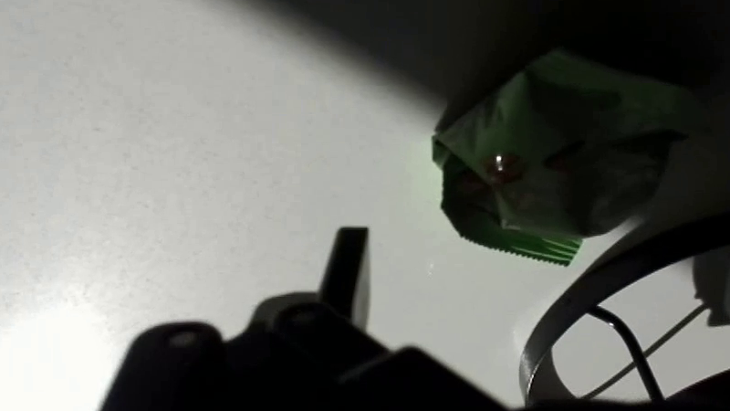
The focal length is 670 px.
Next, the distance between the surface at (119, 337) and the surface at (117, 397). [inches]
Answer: 8.0 in
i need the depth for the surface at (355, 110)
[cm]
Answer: 22.0 cm
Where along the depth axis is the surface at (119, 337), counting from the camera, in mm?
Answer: 289 mm
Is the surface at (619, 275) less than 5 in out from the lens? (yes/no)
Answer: no
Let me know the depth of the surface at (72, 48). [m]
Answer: 0.201 m
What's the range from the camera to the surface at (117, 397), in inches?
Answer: 3.9 in
